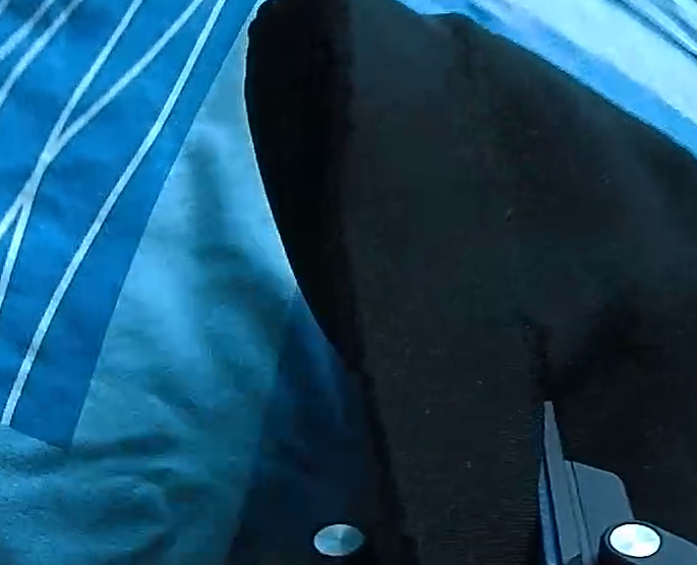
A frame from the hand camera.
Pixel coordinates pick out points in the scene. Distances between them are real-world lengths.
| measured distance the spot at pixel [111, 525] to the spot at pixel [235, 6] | 148 mm |
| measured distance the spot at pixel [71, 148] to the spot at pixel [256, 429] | 84 mm |
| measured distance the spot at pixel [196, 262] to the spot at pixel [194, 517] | 60 mm |
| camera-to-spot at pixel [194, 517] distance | 133 mm |
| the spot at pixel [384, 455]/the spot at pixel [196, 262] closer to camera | the spot at pixel [384, 455] |
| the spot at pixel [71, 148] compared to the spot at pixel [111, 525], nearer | the spot at pixel [111, 525] |
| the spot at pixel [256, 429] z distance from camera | 145 mm |
